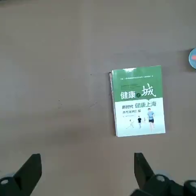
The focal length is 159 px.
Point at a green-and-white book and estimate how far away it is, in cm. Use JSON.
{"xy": [138, 100], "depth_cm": 55.8}
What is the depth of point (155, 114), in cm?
56.2
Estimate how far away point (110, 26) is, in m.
0.584
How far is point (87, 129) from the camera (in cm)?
60.5
